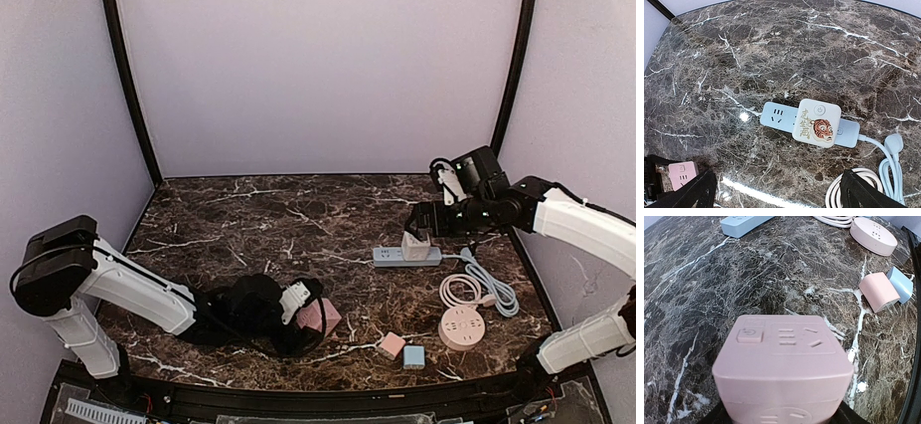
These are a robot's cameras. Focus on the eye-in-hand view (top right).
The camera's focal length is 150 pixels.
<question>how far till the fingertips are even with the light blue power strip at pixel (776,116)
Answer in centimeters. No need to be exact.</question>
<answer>16 centimeters</answer>
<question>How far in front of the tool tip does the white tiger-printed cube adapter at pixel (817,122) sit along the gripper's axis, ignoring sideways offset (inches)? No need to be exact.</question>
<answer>4 inches</answer>
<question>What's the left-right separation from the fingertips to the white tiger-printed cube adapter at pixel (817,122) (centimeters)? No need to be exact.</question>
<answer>5 centimeters to the right</answer>
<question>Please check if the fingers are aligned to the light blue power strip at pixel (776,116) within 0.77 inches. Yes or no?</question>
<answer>no</answer>
